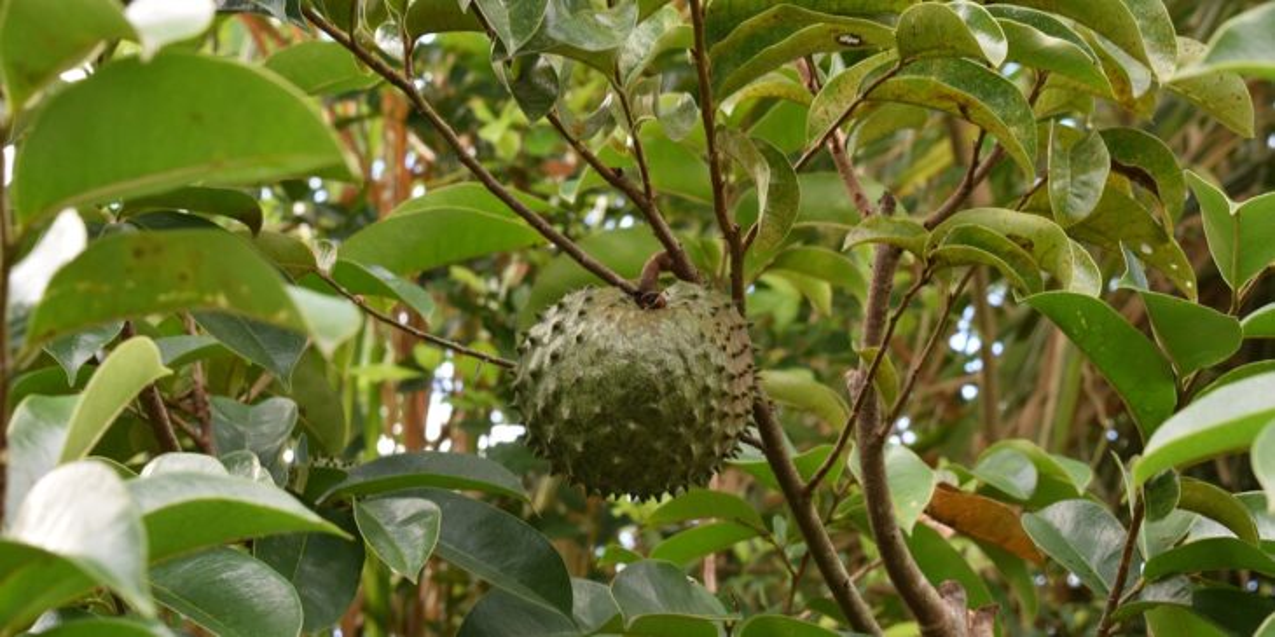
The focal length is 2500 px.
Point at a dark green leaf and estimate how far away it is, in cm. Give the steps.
Location: (1115, 353)
Opposite edges: (1055, 292), (1171, 412)
Apparent span = sqrt((1171 - 1055)^2 + (412 - 292)^2) = 167 px
Actual span: about 9.4 cm
Depth = focal length * actual span / apparent span = 2500 * 9.4 / 167 = 140.7 cm
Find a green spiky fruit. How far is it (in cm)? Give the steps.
Location: (636, 388)
Opposite edges: (517, 404), (751, 372)
Apparent span = sqrt((751 - 517)^2 + (404 - 372)^2) = 236 px
Actual span: about 14.5 cm
Depth = focal length * actual span / apparent span = 2500 * 14.5 / 236 = 153.6 cm
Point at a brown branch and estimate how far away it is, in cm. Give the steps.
Location: (467, 154)
Opposite edges: (303, 7), (631, 294)
Apparent span = sqrt((631 - 303)^2 + (294 - 7)^2) = 436 px
Actual span: about 24.9 cm
Depth = focal length * actual span / apparent span = 2500 * 24.9 / 436 = 142.8 cm
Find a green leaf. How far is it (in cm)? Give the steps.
Location: (145, 126)
Opposite edges: (20, 150), (320, 116)
Apparent span = sqrt((320 - 20)^2 + (150 - 116)^2) = 302 px
Actual span: about 12.3 cm
Depth = focal length * actual span / apparent span = 2500 * 12.3 / 302 = 101.8 cm
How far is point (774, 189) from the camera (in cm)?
150.0
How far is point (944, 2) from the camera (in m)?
1.37
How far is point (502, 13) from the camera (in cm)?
132.6
